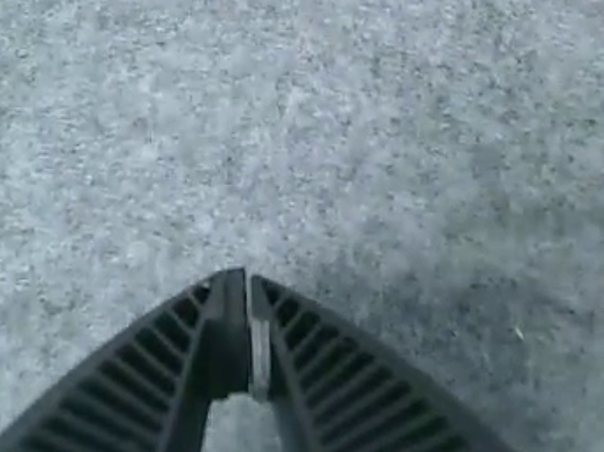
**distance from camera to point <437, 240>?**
19.0 cm

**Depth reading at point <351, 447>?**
9.5 cm

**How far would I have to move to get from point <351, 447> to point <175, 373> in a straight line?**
2.9 cm

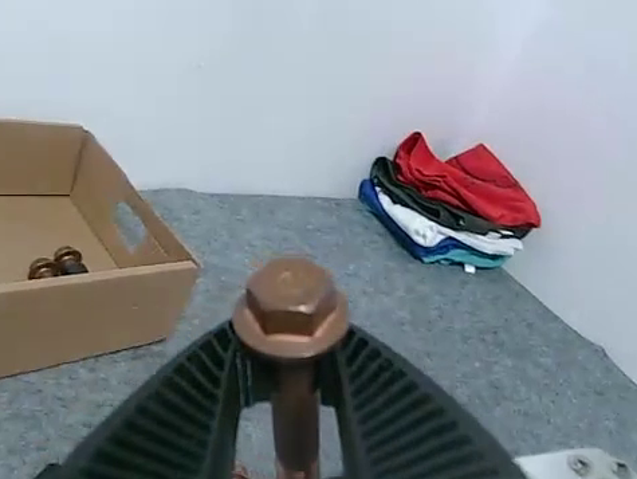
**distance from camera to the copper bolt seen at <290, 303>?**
11.4 cm

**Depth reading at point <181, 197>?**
61.2 cm

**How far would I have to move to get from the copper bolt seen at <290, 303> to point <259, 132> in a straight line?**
54.3 cm

